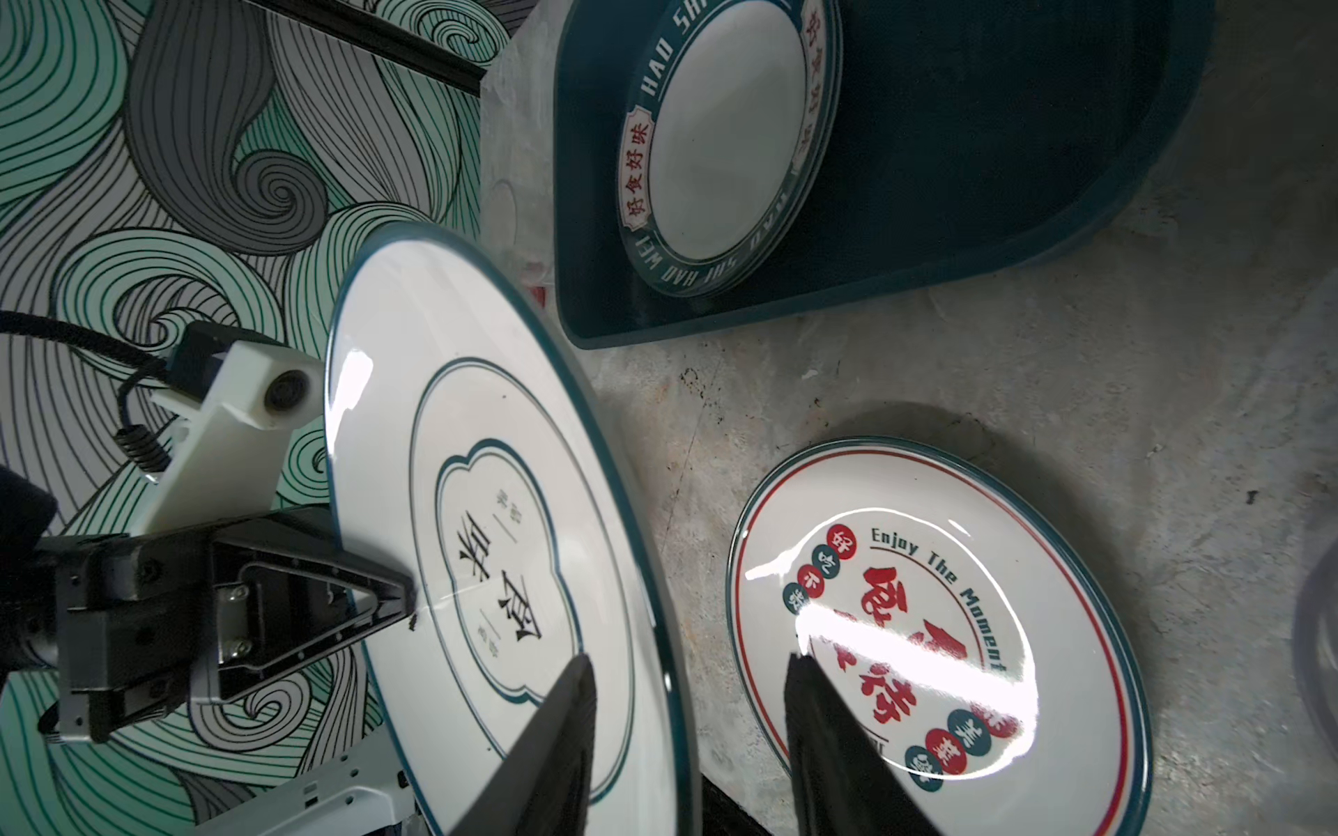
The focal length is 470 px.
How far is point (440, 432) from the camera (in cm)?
16.1
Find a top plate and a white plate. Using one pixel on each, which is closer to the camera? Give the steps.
Top plate: pixel (732, 102), depth: about 30.1 cm
White plate: pixel (899, 570), depth: about 24.2 cm
Comparison: 24.2 < 30.1
Closer: white plate
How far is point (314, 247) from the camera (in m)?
0.623
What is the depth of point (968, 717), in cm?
21.9
